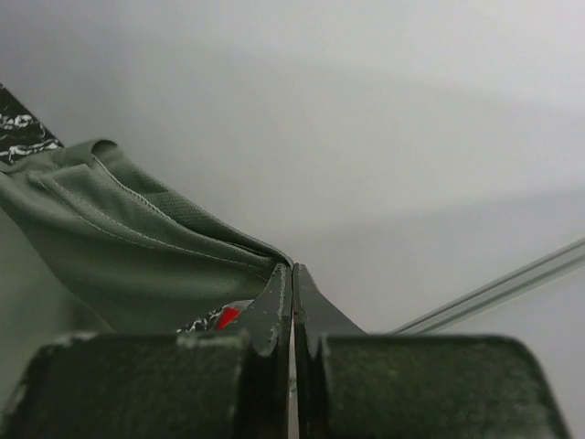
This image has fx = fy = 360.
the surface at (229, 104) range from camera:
65.1 cm
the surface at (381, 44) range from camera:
54.1 cm
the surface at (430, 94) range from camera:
55.3 cm
